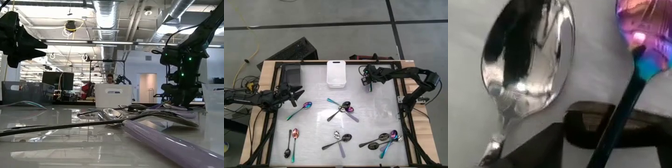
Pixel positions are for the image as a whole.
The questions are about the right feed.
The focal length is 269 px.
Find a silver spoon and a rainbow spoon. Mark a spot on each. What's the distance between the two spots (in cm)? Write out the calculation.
Silver spoon: pixel (528, 41), depth ≈ 10.3 cm
Rainbow spoon: pixel (665, 7), depth ≈ 9.9 cm
Offset in the image plane ≈ 5.3 cm
Depth offset = 10.3 − 9.9 = 0.4 cm
Straight-line distance = √(offset in the image plane² + depth offset²) = √(5.3² + 0.4²) = 5.3 cm
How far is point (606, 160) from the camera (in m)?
0.099
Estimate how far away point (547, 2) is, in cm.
10.4
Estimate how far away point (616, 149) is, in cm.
11.0
